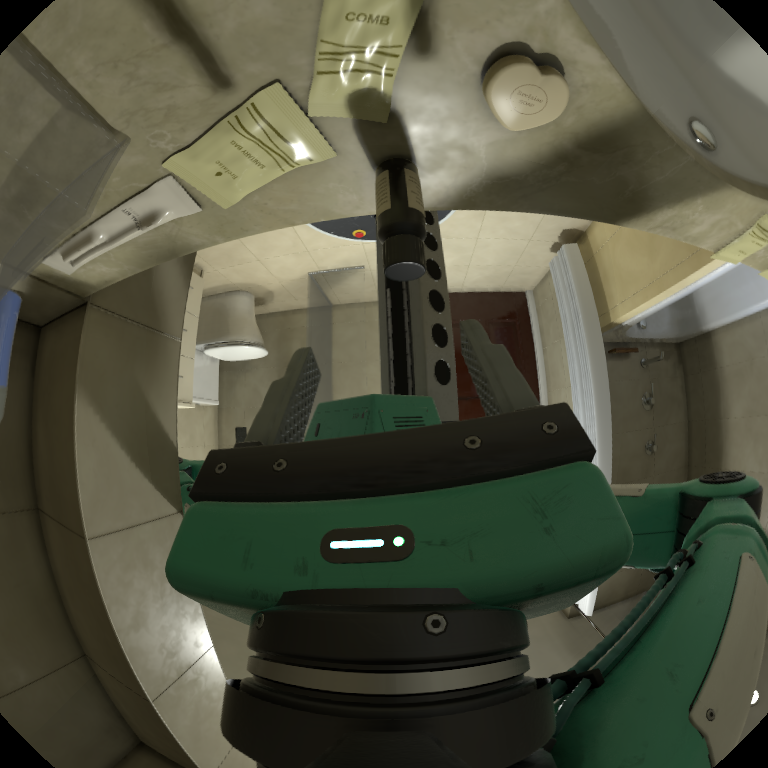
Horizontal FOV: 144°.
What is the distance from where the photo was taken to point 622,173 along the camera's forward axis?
0.447ft

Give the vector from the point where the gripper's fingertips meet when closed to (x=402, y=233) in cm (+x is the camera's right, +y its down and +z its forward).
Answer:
(0.9, -6.3, -1.1)

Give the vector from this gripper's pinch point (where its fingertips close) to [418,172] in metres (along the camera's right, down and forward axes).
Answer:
(0.022, -0.125, 0.009)

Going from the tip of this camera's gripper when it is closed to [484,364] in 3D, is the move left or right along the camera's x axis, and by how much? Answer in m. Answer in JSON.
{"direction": "right", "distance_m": 0.039}

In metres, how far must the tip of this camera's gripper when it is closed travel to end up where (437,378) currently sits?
0.588

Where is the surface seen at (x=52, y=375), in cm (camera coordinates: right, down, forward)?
(-50.5, -1.3, 26.5)

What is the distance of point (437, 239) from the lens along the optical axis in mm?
832

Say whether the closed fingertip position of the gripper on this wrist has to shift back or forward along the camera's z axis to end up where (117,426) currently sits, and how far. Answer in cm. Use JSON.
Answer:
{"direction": "forward", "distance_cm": 16.1}

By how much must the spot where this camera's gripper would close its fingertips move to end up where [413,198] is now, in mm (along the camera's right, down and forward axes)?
(15, -88, -10)

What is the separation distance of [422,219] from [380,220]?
0.079ft

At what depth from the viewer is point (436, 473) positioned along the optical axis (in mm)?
66

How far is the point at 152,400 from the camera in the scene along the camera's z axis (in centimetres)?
40.6

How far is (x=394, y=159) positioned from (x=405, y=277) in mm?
82

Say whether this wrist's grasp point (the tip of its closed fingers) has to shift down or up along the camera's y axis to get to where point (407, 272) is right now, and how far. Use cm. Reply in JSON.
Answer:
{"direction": "up", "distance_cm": 4.2}

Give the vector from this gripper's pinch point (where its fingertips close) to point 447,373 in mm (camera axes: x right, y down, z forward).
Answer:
(160, -8, 602)

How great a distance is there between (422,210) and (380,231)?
29mm

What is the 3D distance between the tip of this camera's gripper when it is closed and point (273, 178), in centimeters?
14.2

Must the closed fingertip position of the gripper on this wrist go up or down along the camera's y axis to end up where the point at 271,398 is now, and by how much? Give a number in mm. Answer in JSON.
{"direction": "down", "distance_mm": 25}

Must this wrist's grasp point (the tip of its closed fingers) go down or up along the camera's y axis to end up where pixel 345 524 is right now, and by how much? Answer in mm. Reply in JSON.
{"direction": "down", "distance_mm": 48}

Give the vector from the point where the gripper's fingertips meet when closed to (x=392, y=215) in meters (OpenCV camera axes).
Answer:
(0.003, -0.074, -0.013)
